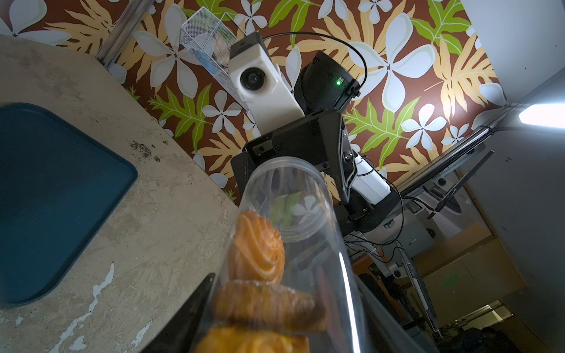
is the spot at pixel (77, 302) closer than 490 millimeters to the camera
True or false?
true
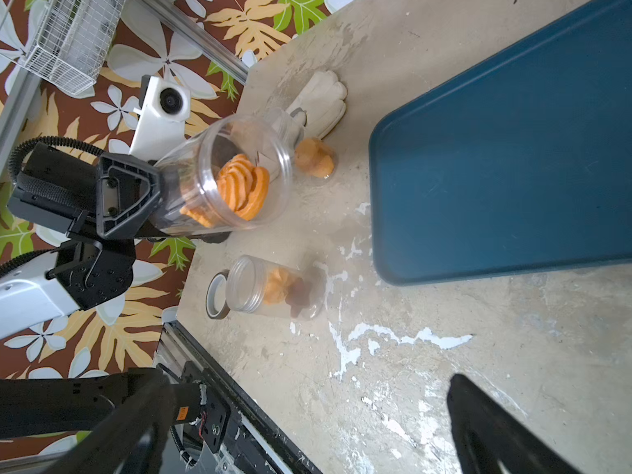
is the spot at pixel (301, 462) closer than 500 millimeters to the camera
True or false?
true
